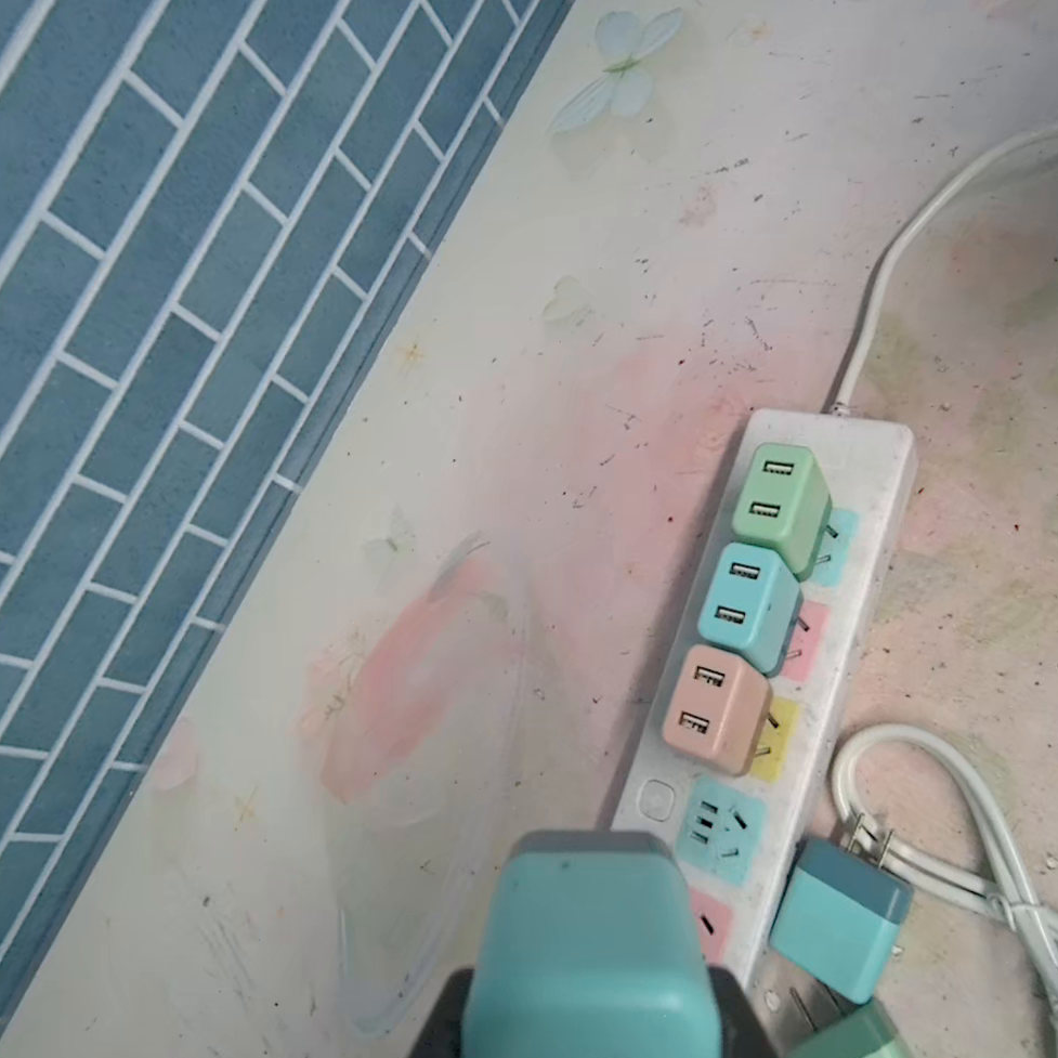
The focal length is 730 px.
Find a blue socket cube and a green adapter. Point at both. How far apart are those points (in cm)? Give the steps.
Blue socket cube: at (755, 593), depth ≈ 28.9 cm
Green adapter: at (783, 504), depth ≈ 29.3 cm
Difference across the image ≈ 3.6 cm
Depth difference = 29.3 − 28.9 = 0.4 cm
Total distance = √(difference across the image² + depth difference²) = √(3.6² + 0.4²) = 3.6 cm
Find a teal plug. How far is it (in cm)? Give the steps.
Pixel: (588, 1018)
Edge pixels: (468, 1000), (715, 1000)
Apparent size = 715 − 468 = 247 px
Real size ≈ 2.5 cm
Depth = focal length × real size ÷ apparent size = 730 × 2.5 ÷ 247 = 7.4 cm
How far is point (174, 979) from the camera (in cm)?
48.9
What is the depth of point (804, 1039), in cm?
30.2
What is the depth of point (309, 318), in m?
0.573
